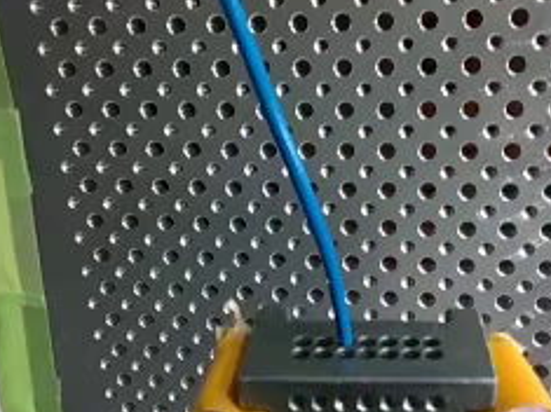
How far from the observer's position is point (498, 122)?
32.8 cm

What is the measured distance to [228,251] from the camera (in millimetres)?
386

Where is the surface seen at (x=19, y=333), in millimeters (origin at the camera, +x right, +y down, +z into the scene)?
(-152, 77, 440)

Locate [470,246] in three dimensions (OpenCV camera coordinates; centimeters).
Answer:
(9.9, 2.1, 35.0)

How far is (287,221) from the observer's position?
371 mm

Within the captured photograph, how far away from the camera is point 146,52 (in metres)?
0.36

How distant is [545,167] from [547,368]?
115 millimetres

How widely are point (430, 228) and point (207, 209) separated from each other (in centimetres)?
11.8

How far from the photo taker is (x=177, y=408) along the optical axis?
16.91 inches

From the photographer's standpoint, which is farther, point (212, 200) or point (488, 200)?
point (212, 200)

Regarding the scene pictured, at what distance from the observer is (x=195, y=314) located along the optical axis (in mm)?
405

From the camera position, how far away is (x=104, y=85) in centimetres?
37.3

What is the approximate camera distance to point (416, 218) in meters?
0.35

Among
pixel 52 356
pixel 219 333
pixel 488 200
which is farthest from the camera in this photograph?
pixel 52 356

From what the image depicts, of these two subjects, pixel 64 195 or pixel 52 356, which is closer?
pixel 64 195

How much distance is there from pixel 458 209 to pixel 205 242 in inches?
5.39

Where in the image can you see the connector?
(366, 359)

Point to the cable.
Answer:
(291,153)

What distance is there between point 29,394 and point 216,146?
210 mm
